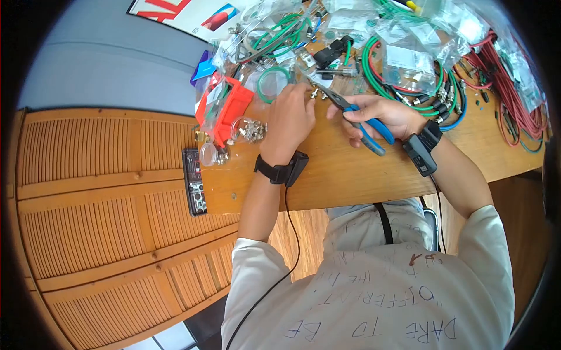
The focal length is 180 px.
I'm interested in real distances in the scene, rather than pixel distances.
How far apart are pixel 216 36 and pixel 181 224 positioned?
91.3 cm

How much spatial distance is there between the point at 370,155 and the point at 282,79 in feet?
0.876

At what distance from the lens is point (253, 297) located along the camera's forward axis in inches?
9.91

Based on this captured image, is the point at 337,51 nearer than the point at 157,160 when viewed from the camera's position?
Yes

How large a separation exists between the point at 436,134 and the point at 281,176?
27.8 centimetres

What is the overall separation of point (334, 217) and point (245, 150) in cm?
32.1

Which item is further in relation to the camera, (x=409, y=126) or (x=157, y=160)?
(x=157, y=160)

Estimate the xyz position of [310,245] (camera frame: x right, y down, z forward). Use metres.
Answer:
(0.193, 0.454, 1.223)

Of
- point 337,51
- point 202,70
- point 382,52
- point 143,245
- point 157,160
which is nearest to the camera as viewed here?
point 382,52

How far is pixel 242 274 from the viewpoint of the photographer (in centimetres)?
28.5

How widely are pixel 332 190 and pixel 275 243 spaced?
1.124 meters

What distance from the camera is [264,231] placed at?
35.8cm

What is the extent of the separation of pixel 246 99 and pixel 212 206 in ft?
1.173

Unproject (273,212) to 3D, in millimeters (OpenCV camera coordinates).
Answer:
(-21, 61, 355)

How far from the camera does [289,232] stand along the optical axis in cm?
129.3

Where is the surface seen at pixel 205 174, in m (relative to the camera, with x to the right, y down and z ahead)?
(-0.264, -0.025, 0.566)

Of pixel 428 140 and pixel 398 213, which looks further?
pixel 398 213

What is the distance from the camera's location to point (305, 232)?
3.999 feet

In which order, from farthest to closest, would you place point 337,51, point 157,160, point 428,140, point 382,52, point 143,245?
point 157,160 → point 143,245 → point 337,51 → point 382,52 → point 428,140

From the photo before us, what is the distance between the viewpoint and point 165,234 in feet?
2.526

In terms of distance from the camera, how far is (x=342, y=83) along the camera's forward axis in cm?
32.6

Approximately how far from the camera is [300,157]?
331 millimetres

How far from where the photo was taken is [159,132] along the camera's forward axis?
31.38 inches
